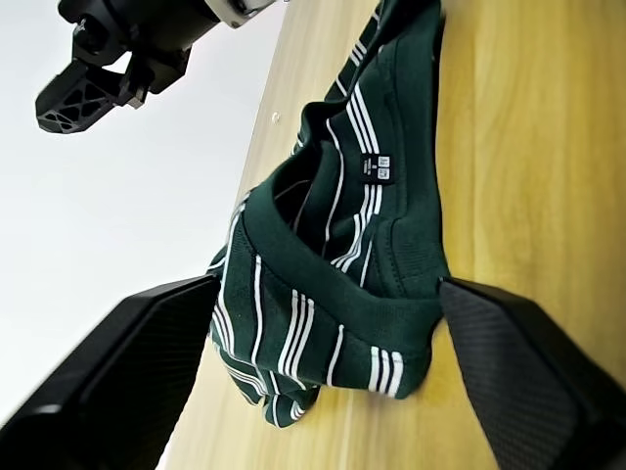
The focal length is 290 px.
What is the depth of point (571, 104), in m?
0.085
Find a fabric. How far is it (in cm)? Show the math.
Pixel: (329, 268)
Endpoints: (233, 216), (439, 210)
Apparent span = √((439 - 233)² + (216 - 210)²) = 206 px
Physical span ≈ 8.8 cm
Depth = focal length × physical span / apparent span = 290 × 8.8 / 206 = 12.4 cm
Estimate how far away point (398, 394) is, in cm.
10.9
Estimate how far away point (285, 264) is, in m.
0.124
